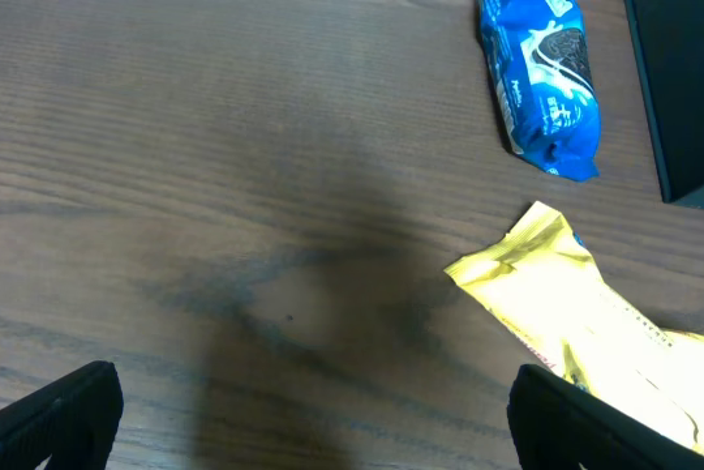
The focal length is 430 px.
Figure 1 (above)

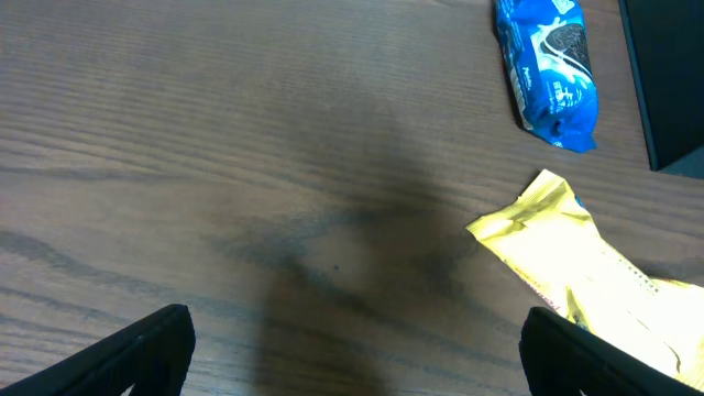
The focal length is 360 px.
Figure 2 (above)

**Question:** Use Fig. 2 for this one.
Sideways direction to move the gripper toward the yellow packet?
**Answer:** right

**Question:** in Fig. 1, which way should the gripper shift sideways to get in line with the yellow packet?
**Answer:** right

